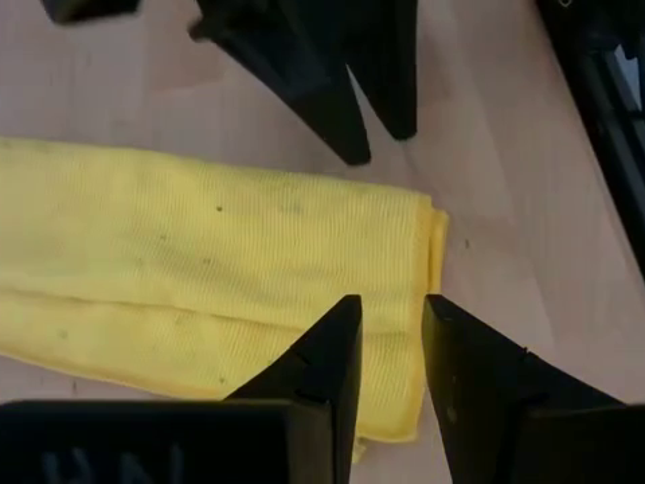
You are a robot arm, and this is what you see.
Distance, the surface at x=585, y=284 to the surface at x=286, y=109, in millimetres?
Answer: 180mm
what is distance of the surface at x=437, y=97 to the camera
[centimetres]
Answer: 23.9cm
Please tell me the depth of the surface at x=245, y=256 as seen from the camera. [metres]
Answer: 0.206m
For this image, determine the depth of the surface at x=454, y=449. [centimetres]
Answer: 7.9cm
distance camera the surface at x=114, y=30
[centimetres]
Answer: 28.8cm
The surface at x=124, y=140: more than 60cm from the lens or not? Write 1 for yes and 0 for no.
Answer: 0
